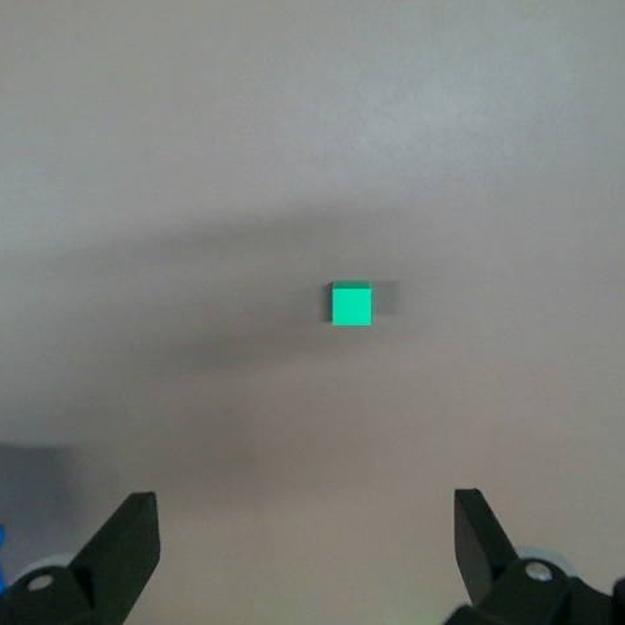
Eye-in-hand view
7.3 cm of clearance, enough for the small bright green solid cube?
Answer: Yes
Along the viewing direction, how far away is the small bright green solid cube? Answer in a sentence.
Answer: Looking through the camera, the small bright green solid cube is about 46.3 cm away.
